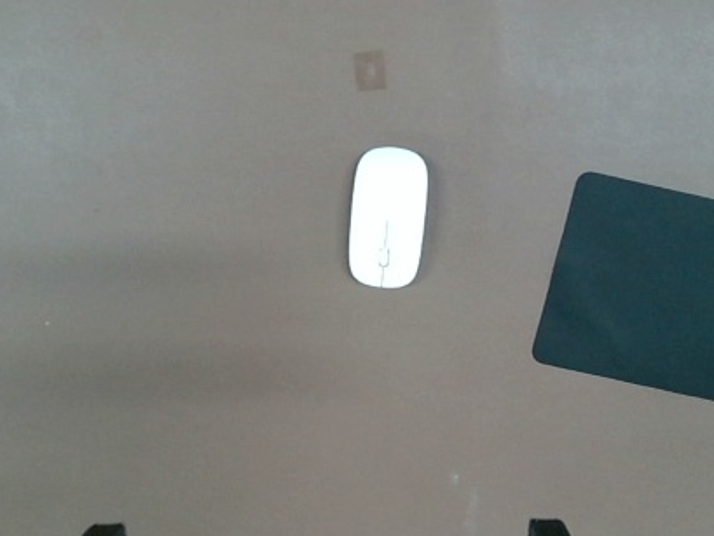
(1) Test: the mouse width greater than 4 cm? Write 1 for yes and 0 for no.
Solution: 1
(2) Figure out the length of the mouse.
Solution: 11.3 cm
